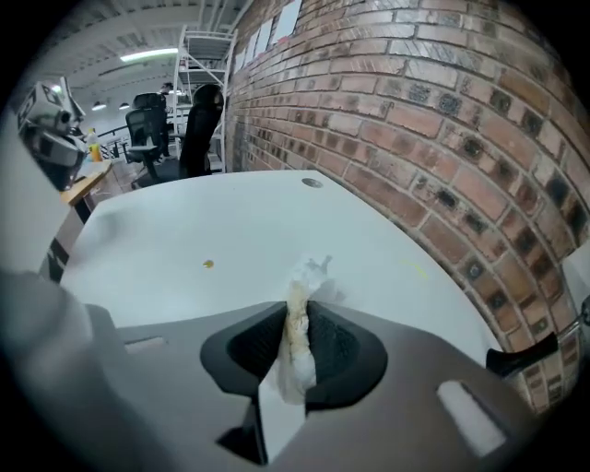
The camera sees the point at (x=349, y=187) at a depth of 14.8 inches.
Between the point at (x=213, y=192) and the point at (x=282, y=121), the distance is 21.3 inches.
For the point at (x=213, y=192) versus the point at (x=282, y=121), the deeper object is the point at (x=282, y=121).
